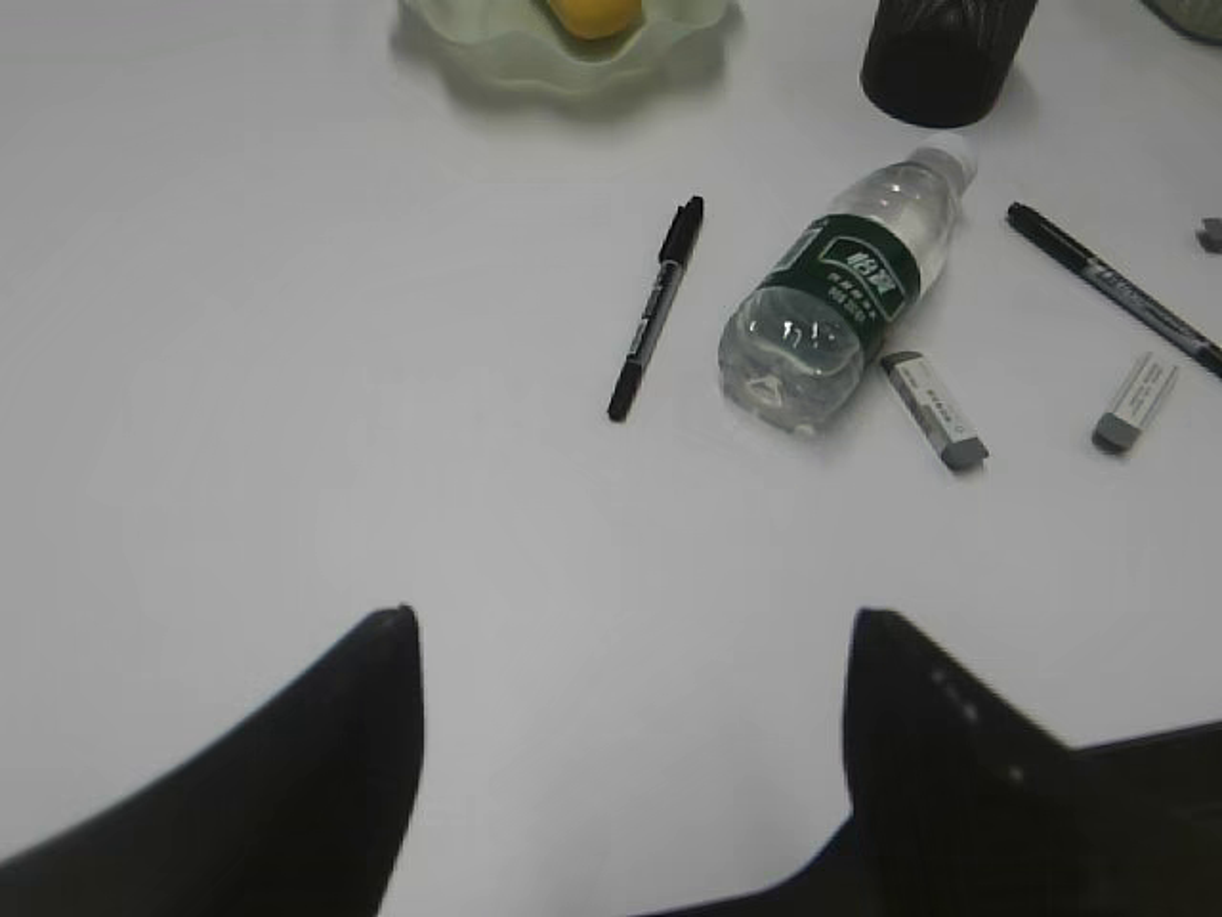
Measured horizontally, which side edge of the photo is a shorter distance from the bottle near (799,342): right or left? right
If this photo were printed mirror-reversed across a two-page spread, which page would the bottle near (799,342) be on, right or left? left
